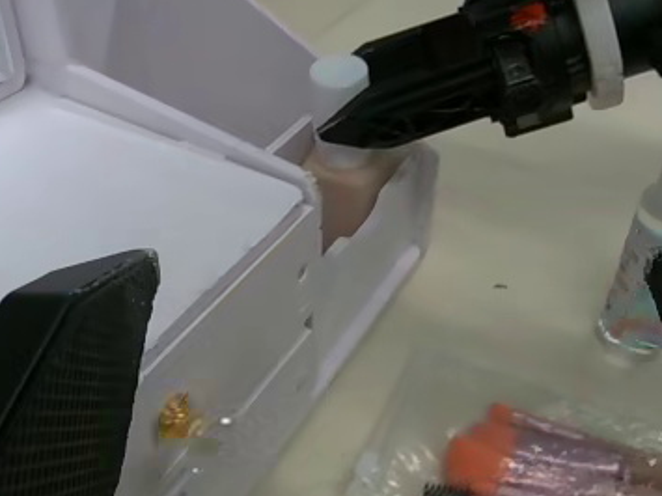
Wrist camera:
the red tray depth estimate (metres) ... No red tray in this image.
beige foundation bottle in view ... Yes.
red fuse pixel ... Red fuse not visible.
